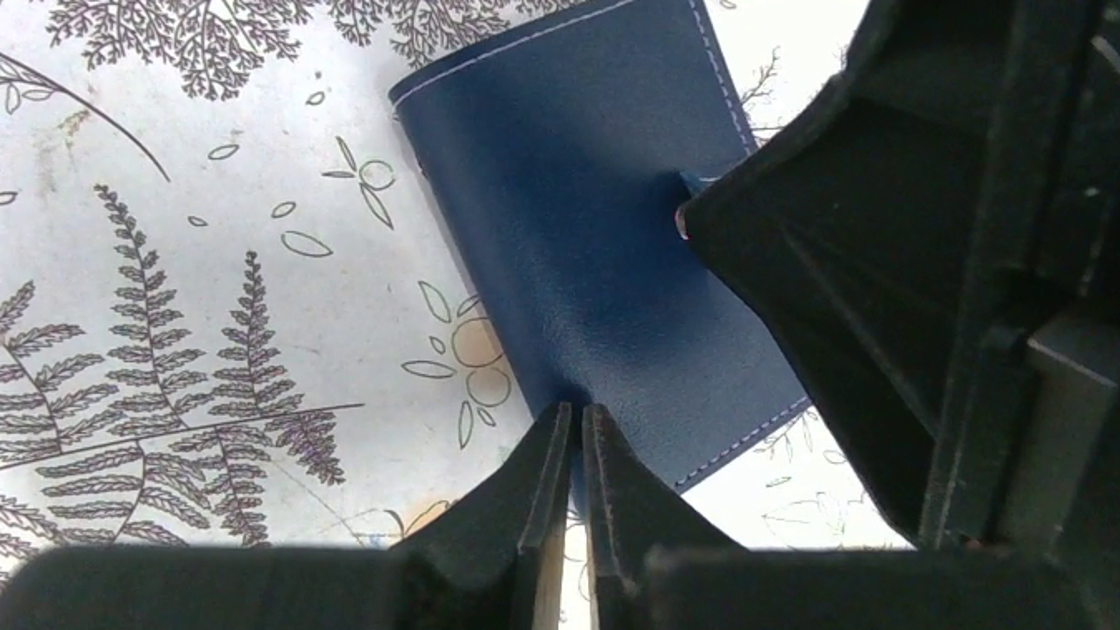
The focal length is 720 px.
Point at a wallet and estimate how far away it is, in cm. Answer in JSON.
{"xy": [567, 122], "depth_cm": 14.6}
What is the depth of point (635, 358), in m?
0.152
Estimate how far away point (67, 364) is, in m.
0.128
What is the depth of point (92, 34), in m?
0.132
